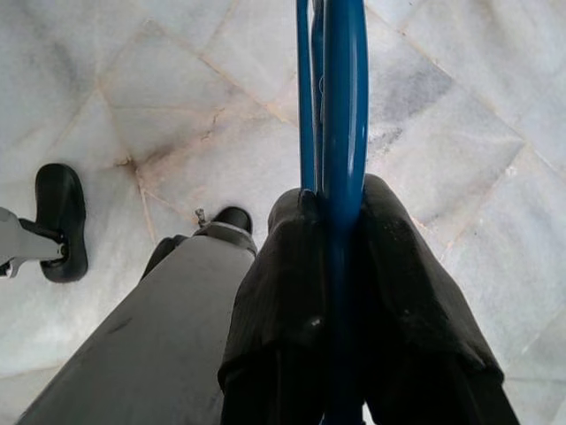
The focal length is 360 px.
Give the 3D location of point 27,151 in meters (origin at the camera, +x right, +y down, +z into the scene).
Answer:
(-0.433, -0.094, 0.606)

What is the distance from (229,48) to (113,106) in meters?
0.223

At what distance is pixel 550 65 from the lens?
680 mm

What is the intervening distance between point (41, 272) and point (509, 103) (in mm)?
907

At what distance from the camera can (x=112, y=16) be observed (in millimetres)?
606

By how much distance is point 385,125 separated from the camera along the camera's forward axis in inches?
25.69

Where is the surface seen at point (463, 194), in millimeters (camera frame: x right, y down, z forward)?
(340, -25, 674)

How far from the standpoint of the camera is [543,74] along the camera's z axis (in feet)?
2.232

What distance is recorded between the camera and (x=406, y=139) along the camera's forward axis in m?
0.658

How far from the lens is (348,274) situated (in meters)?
0.070

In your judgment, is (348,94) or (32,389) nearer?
(348,94)

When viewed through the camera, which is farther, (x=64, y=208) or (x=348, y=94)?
(x=64, y=208)

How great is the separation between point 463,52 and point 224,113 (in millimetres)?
457

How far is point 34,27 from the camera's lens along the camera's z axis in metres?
0.598

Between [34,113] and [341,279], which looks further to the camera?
[34,113]

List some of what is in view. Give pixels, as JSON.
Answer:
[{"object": "blue hanger", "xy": [331, 106]}]

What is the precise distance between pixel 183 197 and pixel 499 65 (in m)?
0.633

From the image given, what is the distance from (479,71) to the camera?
0.667 meters
